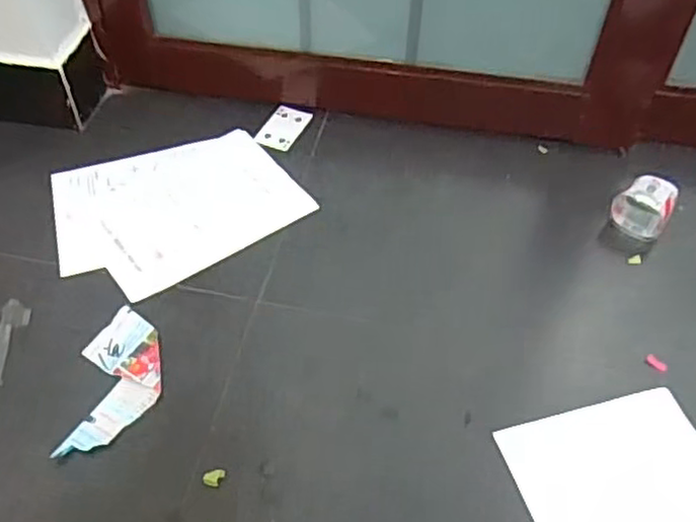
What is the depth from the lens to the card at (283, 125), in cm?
107.2
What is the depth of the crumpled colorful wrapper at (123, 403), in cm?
80.0
